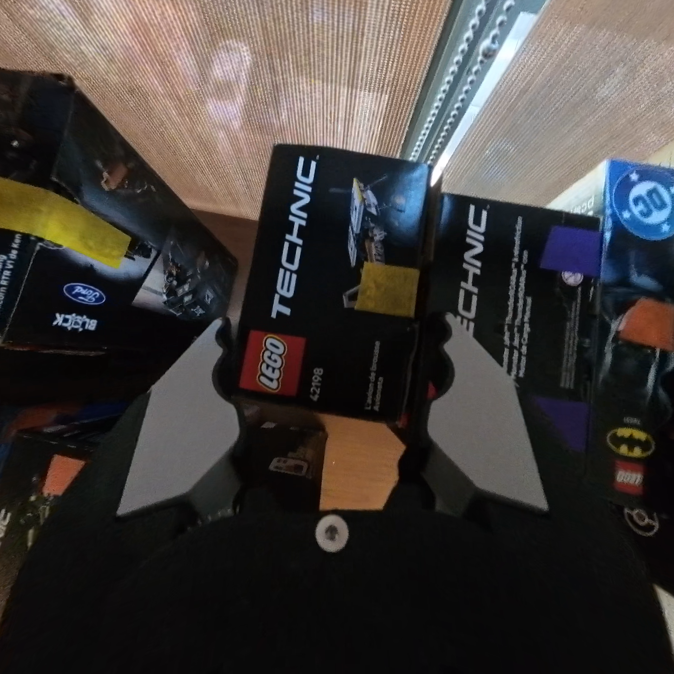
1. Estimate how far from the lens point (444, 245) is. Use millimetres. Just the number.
150
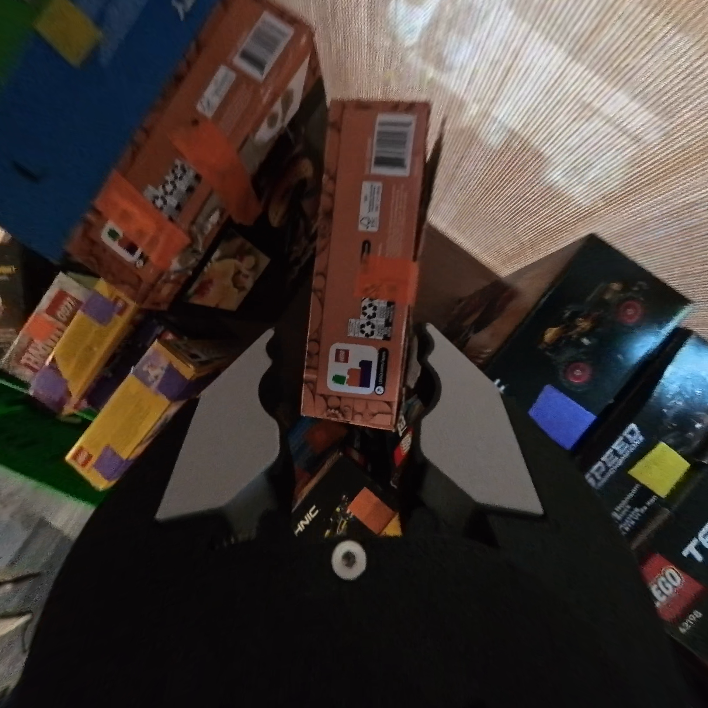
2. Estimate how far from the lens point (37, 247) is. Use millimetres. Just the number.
183
